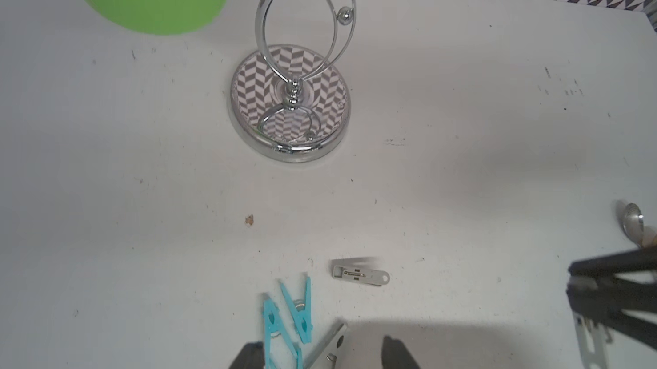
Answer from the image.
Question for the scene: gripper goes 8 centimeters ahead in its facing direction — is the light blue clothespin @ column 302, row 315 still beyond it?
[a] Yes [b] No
a
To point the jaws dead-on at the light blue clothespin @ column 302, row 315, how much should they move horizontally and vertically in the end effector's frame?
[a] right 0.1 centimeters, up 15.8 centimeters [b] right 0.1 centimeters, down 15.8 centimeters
b
